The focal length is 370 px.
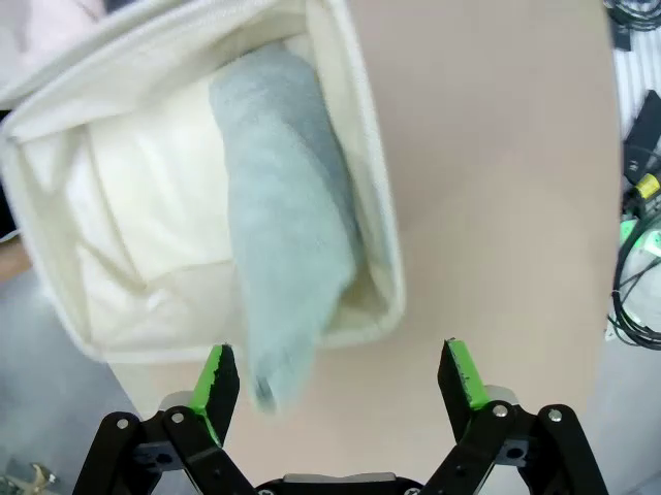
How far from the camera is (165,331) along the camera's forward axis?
28.7cm

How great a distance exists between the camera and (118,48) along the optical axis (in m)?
0.171

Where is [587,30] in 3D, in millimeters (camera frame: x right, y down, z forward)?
(250, -216, 253)

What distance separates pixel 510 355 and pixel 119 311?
43.3 cm

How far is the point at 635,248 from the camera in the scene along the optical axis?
1.532 feet

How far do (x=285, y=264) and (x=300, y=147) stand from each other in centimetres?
8.3

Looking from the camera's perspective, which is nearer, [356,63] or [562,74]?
[356,63]

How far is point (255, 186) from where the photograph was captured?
208 mm

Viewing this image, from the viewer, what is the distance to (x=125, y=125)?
30.1 cm

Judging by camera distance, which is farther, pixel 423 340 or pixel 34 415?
pixel 34 415

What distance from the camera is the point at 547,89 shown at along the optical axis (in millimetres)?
282

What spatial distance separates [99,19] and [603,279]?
562mm

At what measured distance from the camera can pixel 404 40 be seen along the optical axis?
274 mm

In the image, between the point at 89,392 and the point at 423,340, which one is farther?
the point at 89,392

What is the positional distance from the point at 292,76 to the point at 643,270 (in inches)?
23.25

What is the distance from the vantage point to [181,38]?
0.588 feet

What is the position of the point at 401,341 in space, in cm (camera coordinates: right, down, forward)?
(7.8, 9.8, 39.6)

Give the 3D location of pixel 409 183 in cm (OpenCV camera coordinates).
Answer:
(7.2, -6.2, 32.6)

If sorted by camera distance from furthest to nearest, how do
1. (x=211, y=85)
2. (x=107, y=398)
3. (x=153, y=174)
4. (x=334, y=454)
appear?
(x=107, y=398), (x=334, y=454), (x=153, y=174), (x=211, y=85)

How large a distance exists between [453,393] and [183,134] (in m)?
0.300

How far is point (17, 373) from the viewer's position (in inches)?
70.33

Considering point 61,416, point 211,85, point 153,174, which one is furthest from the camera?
point 61,416

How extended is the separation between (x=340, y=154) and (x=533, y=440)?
208mm
